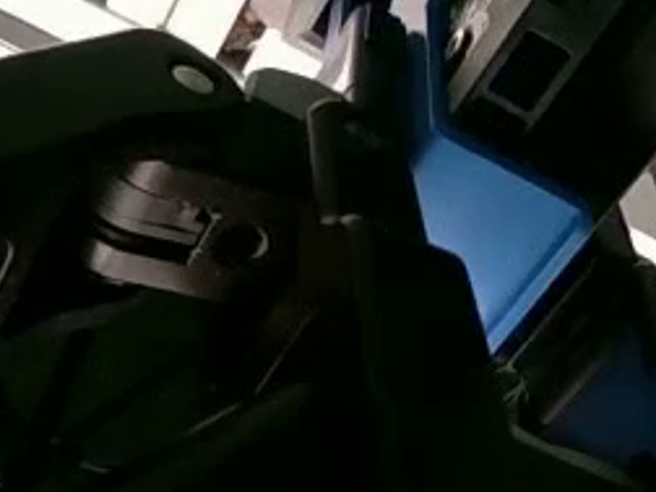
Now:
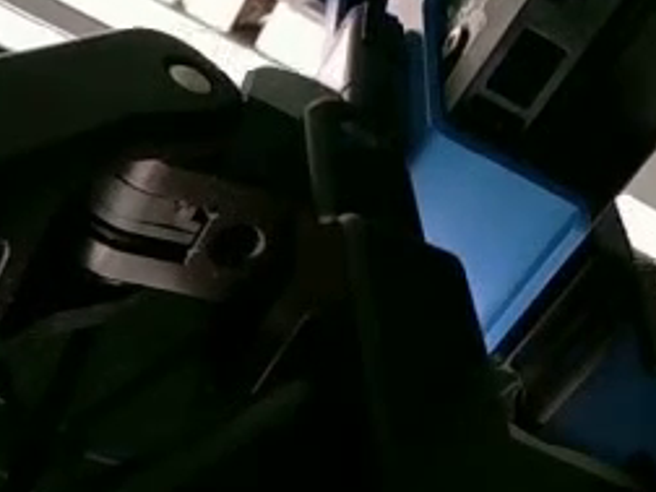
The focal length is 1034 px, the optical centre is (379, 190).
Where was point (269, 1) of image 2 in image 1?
[258, 26]
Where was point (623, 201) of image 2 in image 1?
[633, 236]
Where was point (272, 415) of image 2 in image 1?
on the gripper
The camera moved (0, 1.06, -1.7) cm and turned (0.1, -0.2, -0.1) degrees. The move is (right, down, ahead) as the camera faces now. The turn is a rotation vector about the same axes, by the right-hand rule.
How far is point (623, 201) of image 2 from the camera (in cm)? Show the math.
Match in image 1: (633, 236)
Lens distortion: small
With the camera's turn undone = (633, 236) rotated by (-0.1, 0.2, 0.1) degrees = (637, 238)
Parallax in y = 238 - 201 = 37 px
Pixels from centre = 238 - 190 = 48 px
Depth = (focal length · move down - pixels from centre · move ahead) / parallax = (1034 · 1.06 - 48 · (-1.7)) / 37 = (1096.04 - (-81.6)) / 37 = 1177.64 / 37 = 31.8 cm
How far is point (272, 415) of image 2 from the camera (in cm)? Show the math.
Match in image 1: it moves with the camera, so can't triangulate
Depth ≈ 8.2 cm
